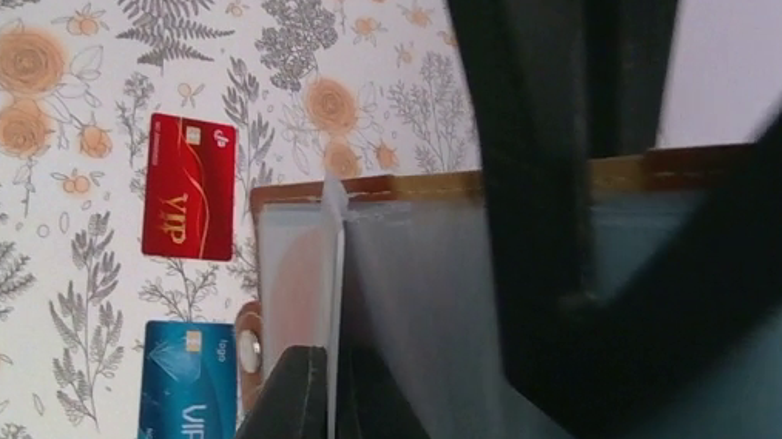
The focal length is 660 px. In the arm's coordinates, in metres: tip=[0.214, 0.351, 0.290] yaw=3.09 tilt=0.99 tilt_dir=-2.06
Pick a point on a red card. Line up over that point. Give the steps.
Red card: pixel (193, 145)
Where the gripper would land: (37, 416)
Error right in the image ~ 0.063 m
Error up in the image ~ 0.152 m
Image right, in the arm's axes = (cos(yaw), sin(yaw)) = (cos(3.09), sin(3.09)) = (-0.999, 0.052)
Image up, in the arm's axes = (-sin(yaw), cos(yaw)) = (-0.052, -0.999)
Move = error right * image right + error up * image up = 0.063 * (-0.999, 0.052) + 0.152 * (-0.052, -0.999) = (-0.071, -0.149) m
Target = tip + move = (0.214, 0.351) + (-0.071, -0.149) = (0.143, 0.202) m
Length of the move = sqrt((-0.071)**2 + (-0.149)**2) = 0.165 m
Lined up already (within 0.02 m)? 0.165 >= 0.02, so no
